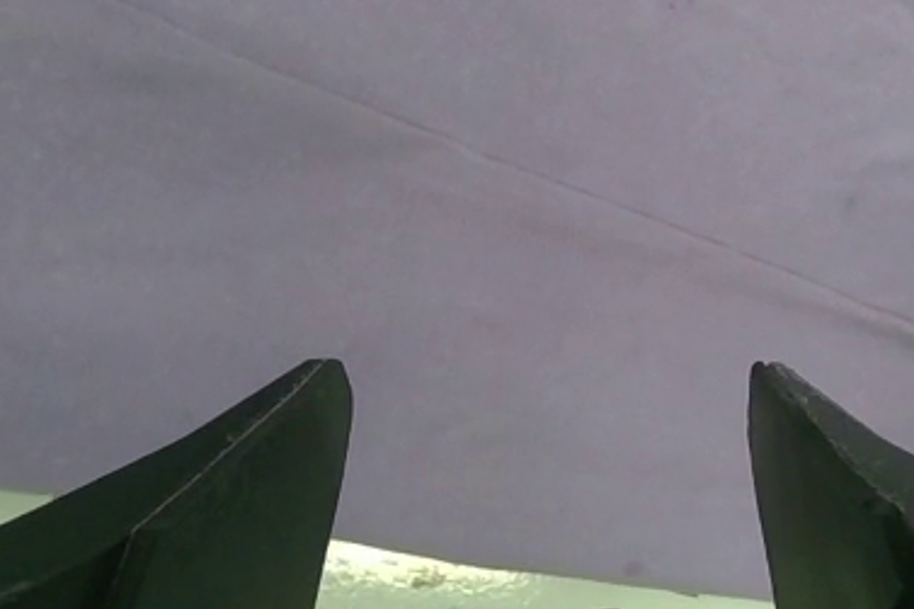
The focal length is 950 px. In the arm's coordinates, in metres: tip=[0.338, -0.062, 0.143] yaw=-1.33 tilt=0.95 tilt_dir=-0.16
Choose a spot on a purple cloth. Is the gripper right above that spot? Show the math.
Purple cloth: at (551, 30)
Going straight down, the gripper lands at: (330, 310)
Error right in the image ~ 0.069 m
Error up in the image ~ 0.086 m
Image right, in the arm's axes = (cos(yaw), sin(yaw)) = (cos(-1.33), sin(-1.33)) = (0.238, -0.971)
Image up, in the arm's axes = (-sin(yaw), cos(yaw)) = (0.971, 0.238)
Move = error right * image right + error up * image up = 0.069 * (0.238, -0.971) + 0.086 * (0.971, 0.238) = (0.100, -0.047) m
New position = tip + move = (0.338, -0.062) + (0.100, -0.047) = (0.438, -0.109) m
Distance to move = sqrt(0.100**2 + (-0.047)**2) = 0.110 m
Lined up (within 0.02 m)? 0.110 >= 0.02, so no
